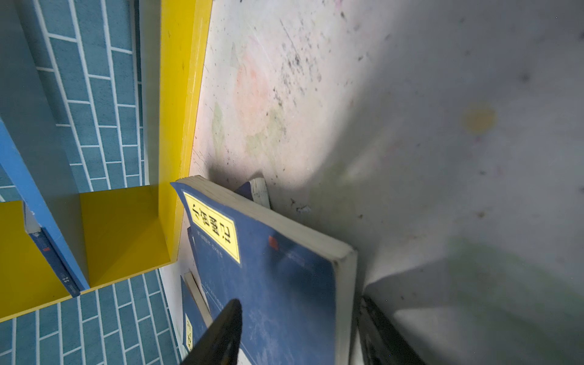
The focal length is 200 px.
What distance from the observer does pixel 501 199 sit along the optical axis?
0.188 feet

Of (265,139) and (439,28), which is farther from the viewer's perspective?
(265,139)

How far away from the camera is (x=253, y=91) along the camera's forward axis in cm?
13.9

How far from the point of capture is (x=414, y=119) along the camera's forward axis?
0.071 m

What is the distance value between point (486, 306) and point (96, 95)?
68.8 centimetres

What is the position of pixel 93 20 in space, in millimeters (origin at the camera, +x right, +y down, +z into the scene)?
(-371, -291, 377)

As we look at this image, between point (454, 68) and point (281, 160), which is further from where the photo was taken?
point (281, 160)

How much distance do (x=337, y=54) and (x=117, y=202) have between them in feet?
1.801

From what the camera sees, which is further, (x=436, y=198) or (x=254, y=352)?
(x=254, y=352)

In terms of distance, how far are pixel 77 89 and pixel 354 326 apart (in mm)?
655

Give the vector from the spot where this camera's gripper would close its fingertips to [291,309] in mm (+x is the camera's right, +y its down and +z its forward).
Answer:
(-2, 2, 3)

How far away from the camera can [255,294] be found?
4.80 inches

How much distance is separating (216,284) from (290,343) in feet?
0.317

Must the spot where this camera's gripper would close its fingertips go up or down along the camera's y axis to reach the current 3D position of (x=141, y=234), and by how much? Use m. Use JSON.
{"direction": "down", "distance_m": 0.036}

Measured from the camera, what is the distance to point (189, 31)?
179mm

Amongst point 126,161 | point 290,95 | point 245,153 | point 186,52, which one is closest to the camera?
point 290,95

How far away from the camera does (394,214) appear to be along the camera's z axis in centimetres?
8.0

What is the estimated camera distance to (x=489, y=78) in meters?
0.056

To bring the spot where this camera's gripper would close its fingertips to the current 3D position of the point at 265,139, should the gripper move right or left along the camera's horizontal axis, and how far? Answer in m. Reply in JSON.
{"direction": "left", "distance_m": 0.020}

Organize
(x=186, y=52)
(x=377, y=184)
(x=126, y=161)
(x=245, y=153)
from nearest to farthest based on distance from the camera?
(x=377, y=184) < (x=245, y=153) < (x=186, y=52) < (x=126, y=161)

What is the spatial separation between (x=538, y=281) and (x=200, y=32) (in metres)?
0.242

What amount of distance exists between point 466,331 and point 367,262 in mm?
37

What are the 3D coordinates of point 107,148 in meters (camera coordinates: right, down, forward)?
(-0.522, -0.110, 0.566)

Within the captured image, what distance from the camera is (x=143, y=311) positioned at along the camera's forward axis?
2.289 feet

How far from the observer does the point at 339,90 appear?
91 mm

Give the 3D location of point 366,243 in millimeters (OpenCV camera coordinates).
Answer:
(30, 21, 91)

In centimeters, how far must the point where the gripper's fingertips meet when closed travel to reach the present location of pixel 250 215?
4.7
